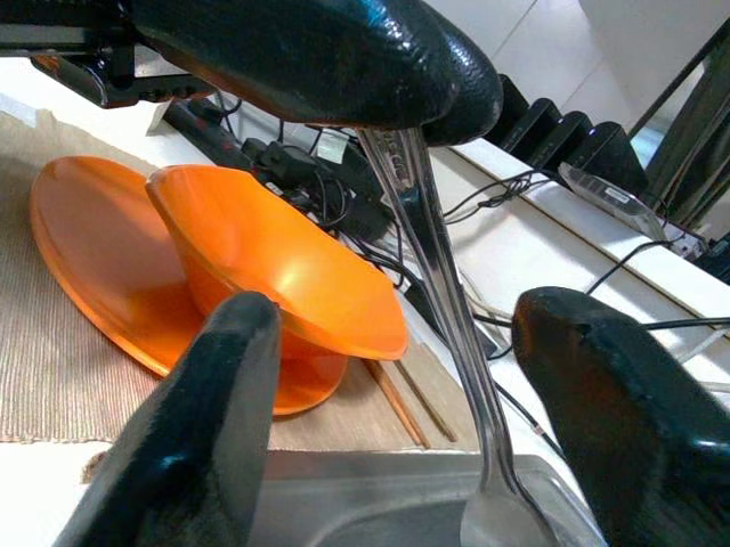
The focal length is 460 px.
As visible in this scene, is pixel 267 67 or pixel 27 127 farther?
pixel 27 127

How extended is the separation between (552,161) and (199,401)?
2.323 feet

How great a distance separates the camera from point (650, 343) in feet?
0.227

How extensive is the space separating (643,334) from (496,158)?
0.643 meters

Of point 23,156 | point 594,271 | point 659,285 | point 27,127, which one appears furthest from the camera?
point 594,271

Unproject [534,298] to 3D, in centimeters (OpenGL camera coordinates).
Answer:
(3.5, -0.6, -9.4)

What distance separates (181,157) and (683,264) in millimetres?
547

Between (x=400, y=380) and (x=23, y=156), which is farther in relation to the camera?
(x=400, y=380)

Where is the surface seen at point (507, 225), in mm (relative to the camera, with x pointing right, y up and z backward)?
(202, 60, -649)

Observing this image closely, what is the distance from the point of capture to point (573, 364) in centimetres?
7.7

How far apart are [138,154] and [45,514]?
365mm

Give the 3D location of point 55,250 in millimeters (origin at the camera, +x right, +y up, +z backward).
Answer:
(-152, 8, -224)

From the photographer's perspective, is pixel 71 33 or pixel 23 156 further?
pixel 23 156

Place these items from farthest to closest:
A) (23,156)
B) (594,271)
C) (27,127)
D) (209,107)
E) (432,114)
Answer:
1. (209,107)
2. (594,271)
3. (27,127)
4. (23,156)
5. (432,114)

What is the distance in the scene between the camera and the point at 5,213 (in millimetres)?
229

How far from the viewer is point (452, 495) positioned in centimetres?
31.7

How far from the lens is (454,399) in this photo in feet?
1.460

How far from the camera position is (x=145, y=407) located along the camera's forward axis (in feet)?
0.203

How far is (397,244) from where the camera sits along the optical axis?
2.458 ft

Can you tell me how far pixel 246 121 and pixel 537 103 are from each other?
473 millimetres

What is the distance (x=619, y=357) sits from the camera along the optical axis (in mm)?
67

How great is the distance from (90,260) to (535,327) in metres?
0.229

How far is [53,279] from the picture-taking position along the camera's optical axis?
21.6 centimetres
